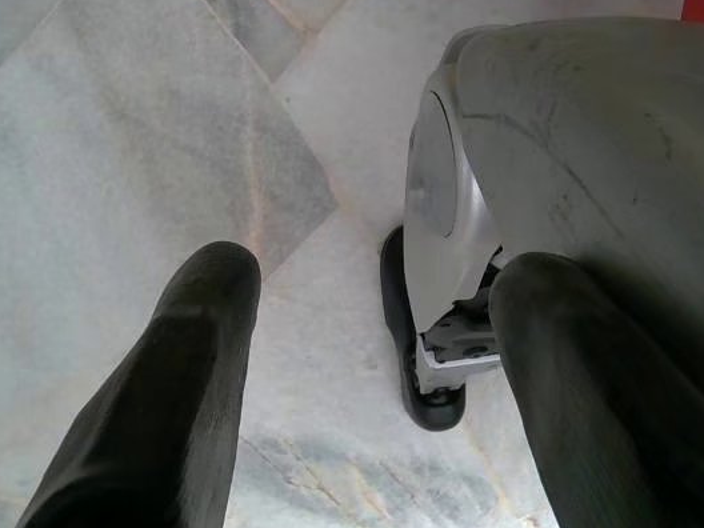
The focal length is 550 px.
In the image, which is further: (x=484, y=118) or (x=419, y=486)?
(x=419, y=486)

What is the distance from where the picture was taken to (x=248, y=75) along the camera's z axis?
1.744 feet

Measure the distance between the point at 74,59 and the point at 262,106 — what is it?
19.5cm

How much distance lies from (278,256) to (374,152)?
0.142m

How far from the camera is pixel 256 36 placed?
1.732 feet

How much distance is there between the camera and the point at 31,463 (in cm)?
56.7

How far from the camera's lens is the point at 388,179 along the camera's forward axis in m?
0.539

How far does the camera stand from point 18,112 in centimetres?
53.4

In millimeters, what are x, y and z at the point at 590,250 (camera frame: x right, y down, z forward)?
(41, -2, 95)

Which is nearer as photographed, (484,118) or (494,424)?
(484,118)

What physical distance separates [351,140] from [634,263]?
0.471m

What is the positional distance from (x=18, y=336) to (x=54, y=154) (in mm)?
195

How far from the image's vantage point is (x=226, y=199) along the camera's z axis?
543mm

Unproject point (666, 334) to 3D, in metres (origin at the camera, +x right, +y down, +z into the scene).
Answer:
(0.044, 0.010, 0.077)

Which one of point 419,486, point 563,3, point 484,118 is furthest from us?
point 419,486

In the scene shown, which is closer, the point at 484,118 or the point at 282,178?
the point at 484,118

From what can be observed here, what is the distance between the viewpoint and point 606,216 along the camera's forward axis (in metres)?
0.091

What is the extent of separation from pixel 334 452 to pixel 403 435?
75 mm

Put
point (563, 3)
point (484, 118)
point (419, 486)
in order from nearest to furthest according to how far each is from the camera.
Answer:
point (484, 118) → point (563, 3) → point (419, 486)

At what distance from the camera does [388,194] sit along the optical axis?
1.774 ft

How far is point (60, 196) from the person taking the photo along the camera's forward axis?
54.3 cm

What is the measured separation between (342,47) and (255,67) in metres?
0.088

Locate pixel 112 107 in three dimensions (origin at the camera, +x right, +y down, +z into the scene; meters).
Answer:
(-0.242, -0.158, 0.535)
